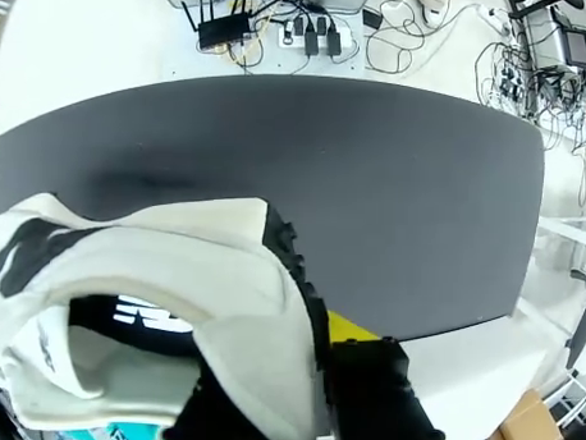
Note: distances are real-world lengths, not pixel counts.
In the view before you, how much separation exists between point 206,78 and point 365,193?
0.259 m

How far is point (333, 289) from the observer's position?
375 mm

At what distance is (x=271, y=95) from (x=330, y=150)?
4.03 inches

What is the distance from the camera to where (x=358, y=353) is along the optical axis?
0.079 m

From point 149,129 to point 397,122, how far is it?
0.334 meters

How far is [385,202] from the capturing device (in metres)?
0.347

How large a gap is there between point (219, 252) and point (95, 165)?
37.1cm

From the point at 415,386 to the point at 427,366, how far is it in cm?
5.2

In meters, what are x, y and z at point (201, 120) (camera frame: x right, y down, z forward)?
(-0.118, -0.126, 0.315)

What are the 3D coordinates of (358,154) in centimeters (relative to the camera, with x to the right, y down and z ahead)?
(8.4, -8.4, 33.1)

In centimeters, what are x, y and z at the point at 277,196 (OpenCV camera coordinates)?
(-2.0, -3.0, 34.1)

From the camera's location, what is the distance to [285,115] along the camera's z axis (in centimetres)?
31.8

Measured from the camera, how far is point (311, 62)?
869 mm

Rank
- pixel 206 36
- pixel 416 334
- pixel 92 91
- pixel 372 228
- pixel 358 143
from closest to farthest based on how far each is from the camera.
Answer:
pixel 358 143 → pixel 372 228 → pixel 416 334 → pixel 206 36 → pixel 92 91

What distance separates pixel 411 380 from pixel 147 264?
0.385 meters

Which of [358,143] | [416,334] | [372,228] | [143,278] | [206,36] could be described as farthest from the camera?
[206,36]

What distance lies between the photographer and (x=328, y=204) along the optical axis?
13.60 inches

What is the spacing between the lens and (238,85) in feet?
1.006

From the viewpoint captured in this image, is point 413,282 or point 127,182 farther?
point 413,282

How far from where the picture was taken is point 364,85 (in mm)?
310

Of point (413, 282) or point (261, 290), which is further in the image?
point (413, 282)

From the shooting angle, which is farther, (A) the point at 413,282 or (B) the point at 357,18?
(B) the point at 357,18

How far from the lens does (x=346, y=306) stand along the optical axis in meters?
0.383
